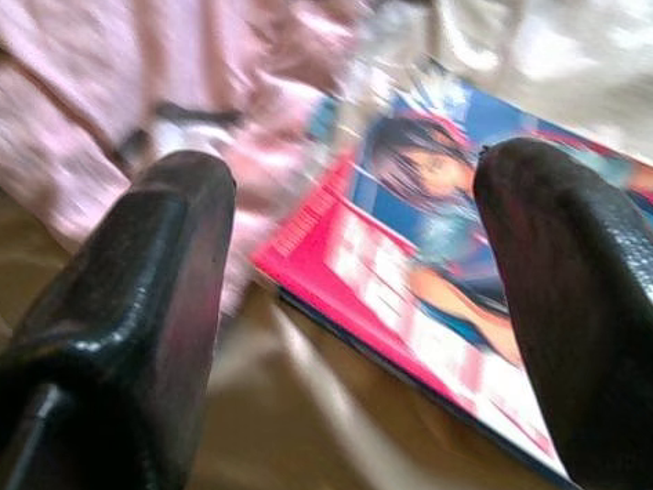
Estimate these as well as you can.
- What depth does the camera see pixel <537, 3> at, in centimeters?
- 33.8 cm
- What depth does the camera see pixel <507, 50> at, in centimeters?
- 31.9 cm
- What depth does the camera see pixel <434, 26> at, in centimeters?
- 33.3 cm
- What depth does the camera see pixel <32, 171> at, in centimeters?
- 25.8 cm
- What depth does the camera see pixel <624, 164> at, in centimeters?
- 25.8 cm
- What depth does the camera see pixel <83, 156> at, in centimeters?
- 26.5 cm
